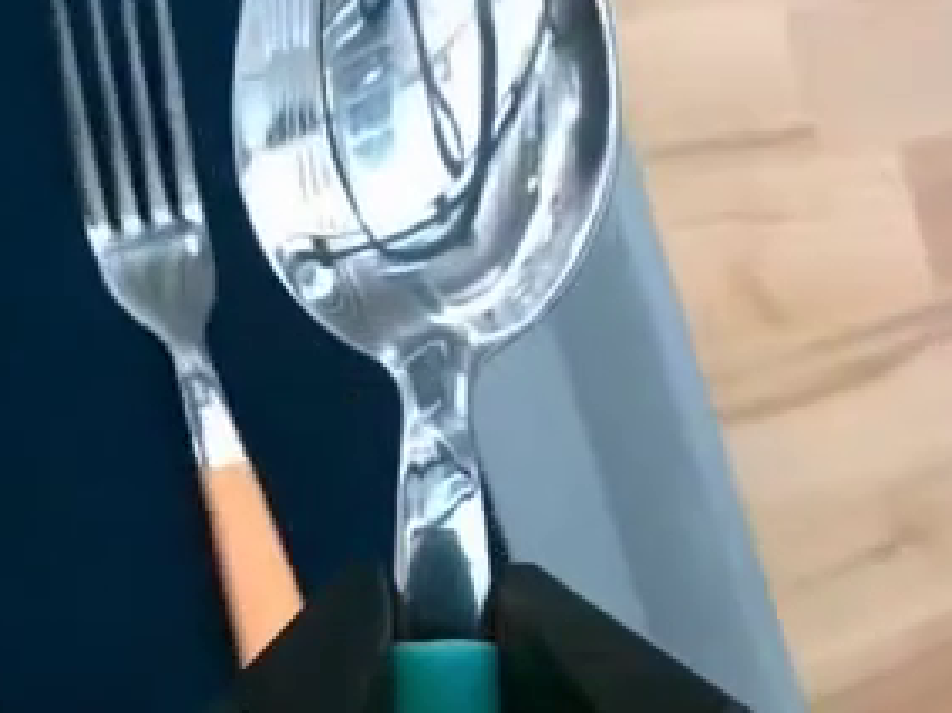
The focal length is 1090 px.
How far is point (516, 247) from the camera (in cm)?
11.4
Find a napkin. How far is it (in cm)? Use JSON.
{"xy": [28, 405], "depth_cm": 21.3}
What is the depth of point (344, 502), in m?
0.232
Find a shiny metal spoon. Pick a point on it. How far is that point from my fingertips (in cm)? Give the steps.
Where the fingertips would meet: pixel (455, 619), depth ≈ 11.0 cm
Shiny metal spoon: pixel (425, 48), depth ≈ 11.5 cm
Forward = object depth - fingertip depth = 11.5 - 11.0 = 0.5 cm
Right of the fingertips ≈ -0.3 cm
Down from the fingertips ≈ -5.9 cm
Distance = √(forward² + right² + down²) = √(0.5² + (-0.3)² + (-5.9)²) = 5.9 cm
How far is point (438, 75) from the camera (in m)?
0.114
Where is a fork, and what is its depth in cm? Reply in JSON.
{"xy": [149, 233], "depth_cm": 22.7}
